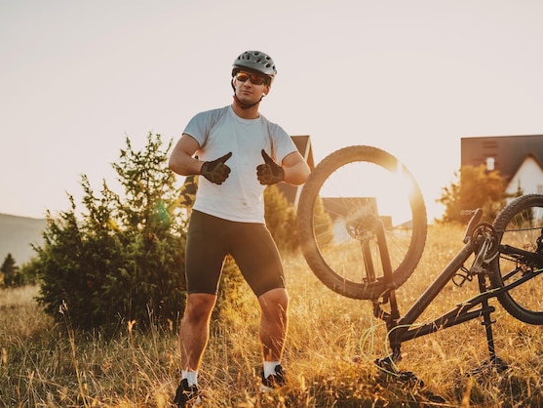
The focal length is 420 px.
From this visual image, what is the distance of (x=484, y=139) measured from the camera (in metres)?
35.3

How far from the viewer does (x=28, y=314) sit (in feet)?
24.0

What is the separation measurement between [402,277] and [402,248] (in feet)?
2.00

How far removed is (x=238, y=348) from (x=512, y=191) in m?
33.0

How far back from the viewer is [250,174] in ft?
11.0

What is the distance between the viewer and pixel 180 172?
10.3ft

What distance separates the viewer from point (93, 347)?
5.28 metres

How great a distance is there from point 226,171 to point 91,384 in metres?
3.08

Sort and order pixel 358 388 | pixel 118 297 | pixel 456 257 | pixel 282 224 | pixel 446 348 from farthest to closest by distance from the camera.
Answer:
pixel 282 224 → pixel 118 297 → pixel 446 348 → pixel 456 257 → pixel 358 388

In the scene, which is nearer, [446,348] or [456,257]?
[456,257]

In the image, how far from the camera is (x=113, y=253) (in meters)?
6.18

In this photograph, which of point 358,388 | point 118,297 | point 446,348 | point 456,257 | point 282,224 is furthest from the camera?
point 282,224

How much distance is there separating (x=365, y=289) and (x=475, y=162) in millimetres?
34432

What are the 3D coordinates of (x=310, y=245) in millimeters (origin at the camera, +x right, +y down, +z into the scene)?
(275, 292, 2966)

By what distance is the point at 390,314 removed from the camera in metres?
3.35

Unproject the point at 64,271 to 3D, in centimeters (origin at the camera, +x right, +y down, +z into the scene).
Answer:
(-302, 99, 619)

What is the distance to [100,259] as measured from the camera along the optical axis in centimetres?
627

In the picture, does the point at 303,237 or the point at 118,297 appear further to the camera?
the point at 118,297

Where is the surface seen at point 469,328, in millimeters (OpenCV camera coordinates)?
(2229, 1400, 4714)

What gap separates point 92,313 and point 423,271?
589 cm

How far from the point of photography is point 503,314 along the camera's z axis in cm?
500

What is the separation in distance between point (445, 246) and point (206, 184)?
33.3 feet

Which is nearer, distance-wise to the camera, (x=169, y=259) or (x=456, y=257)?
(x=456, y=257)
